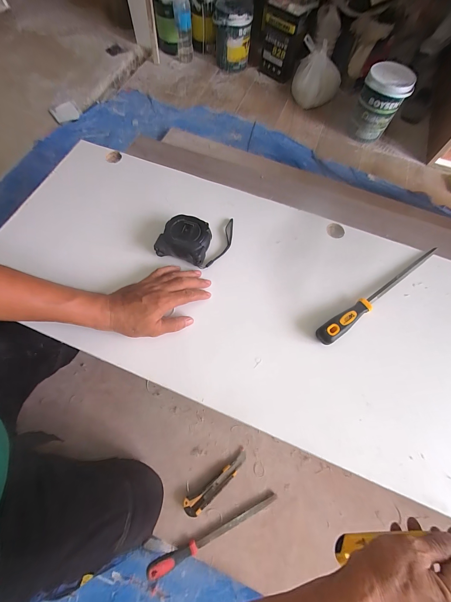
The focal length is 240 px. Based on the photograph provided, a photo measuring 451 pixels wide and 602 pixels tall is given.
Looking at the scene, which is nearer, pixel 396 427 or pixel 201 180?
pixel 396 427

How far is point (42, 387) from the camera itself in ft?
2.041

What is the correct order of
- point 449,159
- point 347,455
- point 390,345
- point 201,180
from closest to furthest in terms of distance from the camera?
1. point 347,455
2. point 390,345
3. point 201,180
4. point 449,159

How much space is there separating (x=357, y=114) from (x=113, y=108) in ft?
3.542

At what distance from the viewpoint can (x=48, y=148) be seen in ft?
3.179

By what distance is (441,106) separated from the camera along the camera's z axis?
1036 mm

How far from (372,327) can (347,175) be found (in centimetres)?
91.0

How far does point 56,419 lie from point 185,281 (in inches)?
21.00

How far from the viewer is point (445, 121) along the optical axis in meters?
0.992

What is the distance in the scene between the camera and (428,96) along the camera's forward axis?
1124mm

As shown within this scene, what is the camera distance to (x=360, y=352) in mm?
384

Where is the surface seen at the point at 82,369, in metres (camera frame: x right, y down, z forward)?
(-0.372, 0.178, 0.636)

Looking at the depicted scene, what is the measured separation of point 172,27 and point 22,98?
79.0 cm

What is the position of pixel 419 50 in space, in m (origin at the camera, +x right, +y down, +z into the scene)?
(0.929, -1.197, 1.169)

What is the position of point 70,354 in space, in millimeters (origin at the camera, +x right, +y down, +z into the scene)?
(-400, 139, 632)

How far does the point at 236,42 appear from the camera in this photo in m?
1.195

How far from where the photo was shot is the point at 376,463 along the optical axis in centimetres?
32.8

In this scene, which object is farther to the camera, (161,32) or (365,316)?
(161,32)

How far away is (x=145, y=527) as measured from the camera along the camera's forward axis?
1.485 ft

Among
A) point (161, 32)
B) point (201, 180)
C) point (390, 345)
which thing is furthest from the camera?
point (161, 32)

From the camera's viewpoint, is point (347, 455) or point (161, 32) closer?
point (347, 455)

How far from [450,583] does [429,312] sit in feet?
1.133

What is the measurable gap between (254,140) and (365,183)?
0.510 metres
